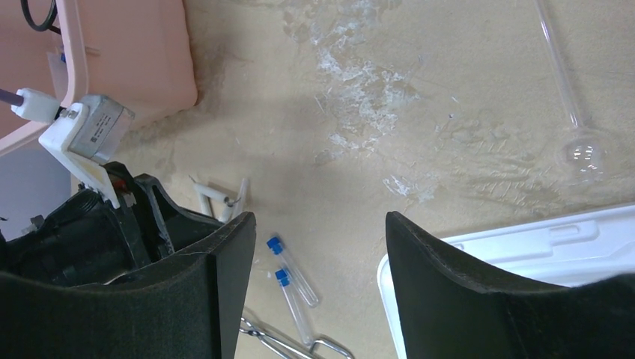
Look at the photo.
Operator: What distance along the pointing axis separates the jaws from the pink bin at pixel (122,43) in inches? Don't use digits.
Robot: eight inches
Operator: Should the TCP slide left or right to align with the pink bin?
Robot: left
